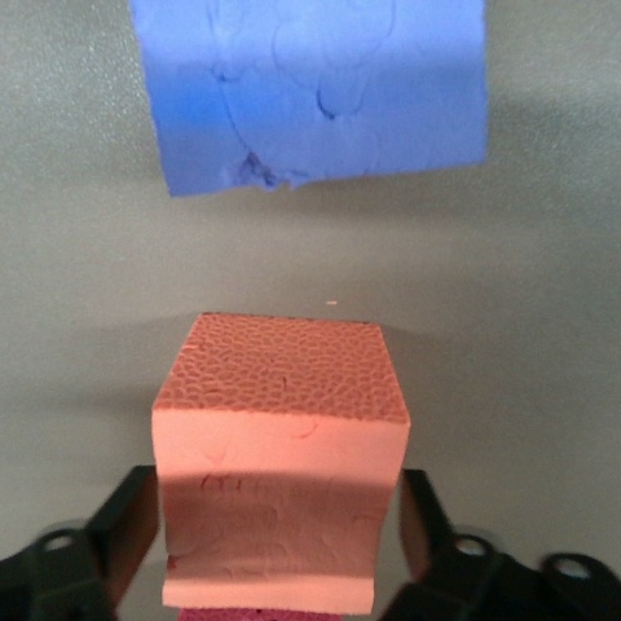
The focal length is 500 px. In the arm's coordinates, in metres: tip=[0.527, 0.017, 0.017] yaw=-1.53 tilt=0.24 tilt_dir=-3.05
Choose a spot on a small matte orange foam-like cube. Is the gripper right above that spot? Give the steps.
Small matte orange foam-like cube: at (282, 421)
Going straight down, the gripper lands at: (279, 505)
Error right in the picture ≈ 0.004 m
Error up in the picture ≈ 0.051 m
Picture right, in the arm's axes = (cos(yaw), sin(yaw)) = (cos(-1.53), sin(-1.53)) = (0.041, -0.999)
Picture up, in the arm's axes = (-sin(yaw), cos(yaw)) = (0.999, 0.041)
Move = error right × picture right + error up × picture up = 0.004 × (0.041, -0.999) + 0.051 × (0.999, 0.041) = (0.051, -0.002) m
New position = tip + move = (0.527, 0.017) + (0.051, -0.002) = (0.578, 0.015) m
Distance to move = √(0.051² + (-0.002)²) = 0.051 m
Lined up (within 0.02 m)? 0.051 ≥ 0.02, so no
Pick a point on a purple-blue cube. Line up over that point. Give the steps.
Purple-blue cube: at (273, 93)
Going straight down, the gripper lands at: (279, 505)
Error right in the picture ≈ 0.005 m
Error up in the picture ≈ 0.121 m
Picture right, in the arm's axes = (cos(yaw), sin(yaw)) = (cos(-1.53), sin(-1.53)) = (0.041, -0.999)
Picture up, in the arm's axes = (-sin(yaw), cos(yaw)) = (0.999, 0.041)
Move = error right × picture right + error up × picture up = 0.005 × (0.041, -0.999) + 0.121 × (0.999, 0.041) = (0.121, 0.000) m
New position = tip + move = (0.527, 0.017) + (0.121, 0.000) = (0.648, 0.017) m
Distance to move = √(0.121² + 0.000²) = 0.121 m
Lined up to begin with (within 0.02 m)? 0.121 ≥ 0.02, so no
